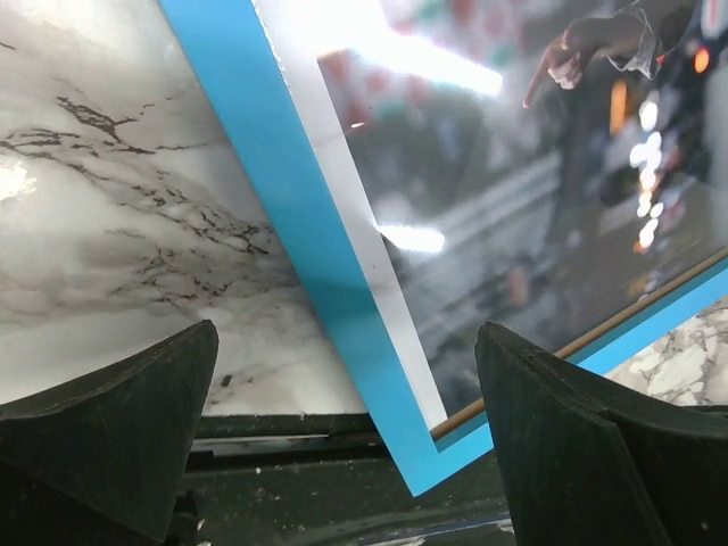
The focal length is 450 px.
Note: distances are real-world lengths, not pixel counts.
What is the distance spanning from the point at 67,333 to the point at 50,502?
8.6 centimetres

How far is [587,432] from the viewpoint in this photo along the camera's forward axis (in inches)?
2.99

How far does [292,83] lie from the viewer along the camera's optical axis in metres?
0.128

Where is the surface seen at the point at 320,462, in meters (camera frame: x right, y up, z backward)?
(-0.022, -0.087, -0.210)

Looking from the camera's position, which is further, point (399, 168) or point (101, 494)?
point (399, 168)

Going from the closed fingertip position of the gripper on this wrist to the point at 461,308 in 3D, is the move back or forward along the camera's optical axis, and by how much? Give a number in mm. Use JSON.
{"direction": "forward", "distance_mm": 42}

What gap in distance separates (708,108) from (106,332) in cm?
25.9

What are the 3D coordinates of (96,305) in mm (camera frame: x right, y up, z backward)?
(-86, -9, -140)

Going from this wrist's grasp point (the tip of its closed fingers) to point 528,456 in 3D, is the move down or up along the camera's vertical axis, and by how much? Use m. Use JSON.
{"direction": "down", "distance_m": 0.023}

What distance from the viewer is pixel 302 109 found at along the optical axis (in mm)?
132

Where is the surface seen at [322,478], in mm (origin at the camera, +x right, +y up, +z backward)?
(-22, -97, -214)

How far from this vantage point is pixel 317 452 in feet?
0.690

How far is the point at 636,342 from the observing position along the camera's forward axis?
0.775 feet

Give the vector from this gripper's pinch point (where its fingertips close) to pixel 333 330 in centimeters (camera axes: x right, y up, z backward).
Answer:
(-0.6, 0.0, -1.2)

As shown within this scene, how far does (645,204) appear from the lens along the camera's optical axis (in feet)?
0.674

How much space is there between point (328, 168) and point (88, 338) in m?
0.095

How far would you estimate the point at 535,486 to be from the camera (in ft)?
0.323

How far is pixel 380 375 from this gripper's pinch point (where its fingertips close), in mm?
37

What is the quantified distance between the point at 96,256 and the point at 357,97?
0.093 metres

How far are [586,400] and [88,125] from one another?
0.138 meters

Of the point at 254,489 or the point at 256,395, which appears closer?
the point at 256,395

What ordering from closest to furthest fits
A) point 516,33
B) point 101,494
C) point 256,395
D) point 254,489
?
point 101,494 < point 516,33 < point 256,395 < point 254,489

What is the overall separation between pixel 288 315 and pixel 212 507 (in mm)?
99

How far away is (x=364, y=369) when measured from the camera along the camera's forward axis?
17.4cm

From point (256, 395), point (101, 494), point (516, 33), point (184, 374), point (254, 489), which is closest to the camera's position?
point (101, 494)

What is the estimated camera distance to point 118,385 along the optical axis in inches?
3.54

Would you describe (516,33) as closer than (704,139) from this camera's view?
Yes
